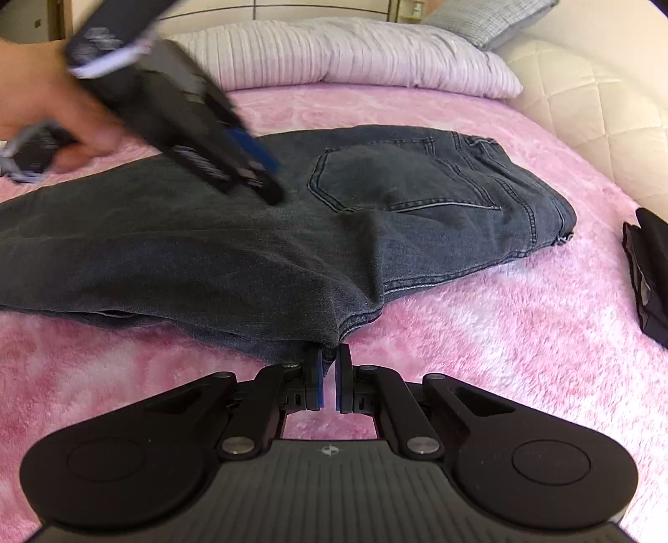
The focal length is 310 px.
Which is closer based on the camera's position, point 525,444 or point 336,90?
point 525,444

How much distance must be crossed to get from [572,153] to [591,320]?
63.1 centimetres

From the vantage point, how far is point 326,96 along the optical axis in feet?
1.95

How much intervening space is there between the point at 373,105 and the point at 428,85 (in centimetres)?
27.0

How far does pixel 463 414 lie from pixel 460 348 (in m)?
0.17

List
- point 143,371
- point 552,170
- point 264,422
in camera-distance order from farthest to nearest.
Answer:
point 552,170
point 143,371
point 264,422

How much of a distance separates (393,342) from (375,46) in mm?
744

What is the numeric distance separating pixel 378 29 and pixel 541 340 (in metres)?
0.84

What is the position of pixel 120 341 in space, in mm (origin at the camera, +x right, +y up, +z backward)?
(-168, -46, -205)

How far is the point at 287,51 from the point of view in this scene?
0.55 metres

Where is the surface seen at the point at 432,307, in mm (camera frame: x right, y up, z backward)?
(84, -19, -247)

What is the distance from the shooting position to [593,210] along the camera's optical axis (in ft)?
1.34

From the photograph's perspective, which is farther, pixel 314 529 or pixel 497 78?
pixel 497 78

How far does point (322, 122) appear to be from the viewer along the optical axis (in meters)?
0.49

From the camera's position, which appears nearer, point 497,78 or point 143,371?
point 143,371

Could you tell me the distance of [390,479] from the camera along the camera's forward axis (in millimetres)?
49

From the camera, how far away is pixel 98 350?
0.20m

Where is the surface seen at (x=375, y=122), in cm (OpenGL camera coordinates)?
(8.4, 30.0, -51.5)

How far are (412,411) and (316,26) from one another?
0.84m

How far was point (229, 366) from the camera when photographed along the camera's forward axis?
178 millimetres

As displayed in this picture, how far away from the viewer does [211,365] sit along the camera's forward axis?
0.588 feet

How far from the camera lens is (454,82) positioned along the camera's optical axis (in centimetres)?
68.8

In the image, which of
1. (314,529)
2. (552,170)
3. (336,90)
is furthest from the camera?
(336,90)
